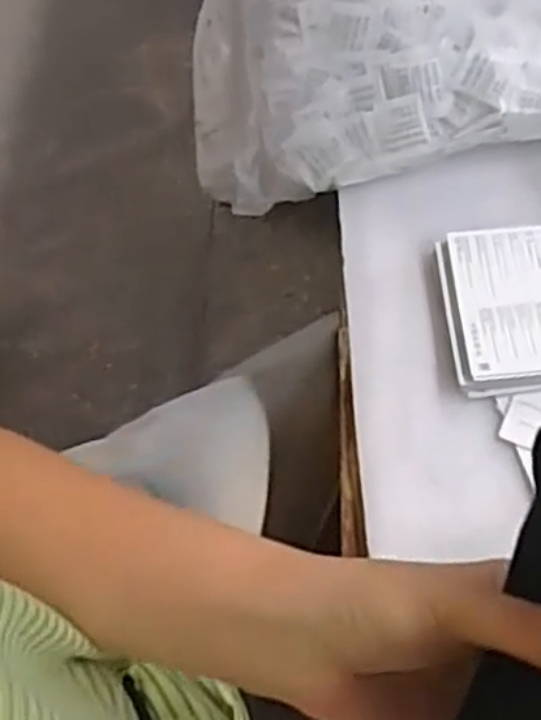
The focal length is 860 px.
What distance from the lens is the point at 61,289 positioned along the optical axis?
144.3 cm

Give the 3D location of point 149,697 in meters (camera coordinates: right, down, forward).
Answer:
(-0.056, 0.159, 0.444)

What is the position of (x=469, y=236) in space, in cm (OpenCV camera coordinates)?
(12.8, -8.0, 54.3)

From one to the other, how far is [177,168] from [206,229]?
0.14 metres

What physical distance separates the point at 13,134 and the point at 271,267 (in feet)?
2.33

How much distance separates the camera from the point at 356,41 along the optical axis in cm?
55.8

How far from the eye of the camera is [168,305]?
1.43 m

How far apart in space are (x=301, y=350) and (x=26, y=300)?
91.1 centimetres

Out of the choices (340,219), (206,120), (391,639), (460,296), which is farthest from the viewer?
(206,120)

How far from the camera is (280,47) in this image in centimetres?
58.6

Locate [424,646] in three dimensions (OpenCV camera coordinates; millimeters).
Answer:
(52, 94, 300)

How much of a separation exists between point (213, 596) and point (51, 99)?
1.58 m

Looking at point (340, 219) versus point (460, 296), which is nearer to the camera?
point (460, 296)

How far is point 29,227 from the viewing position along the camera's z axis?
4.783 feet

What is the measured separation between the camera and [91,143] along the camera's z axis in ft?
5.44

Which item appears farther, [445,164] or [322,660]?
[445,164]

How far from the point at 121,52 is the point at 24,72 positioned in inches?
8.86

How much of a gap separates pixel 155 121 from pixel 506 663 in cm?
142.0

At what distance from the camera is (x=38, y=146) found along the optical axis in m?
1.73

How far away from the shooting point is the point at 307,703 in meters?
0.33

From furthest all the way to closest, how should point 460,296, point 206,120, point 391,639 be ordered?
point 206,120 → point 460,296 → point 391,639

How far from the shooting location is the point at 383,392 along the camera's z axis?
1.740 feet

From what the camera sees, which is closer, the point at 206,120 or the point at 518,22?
the point at 518,22
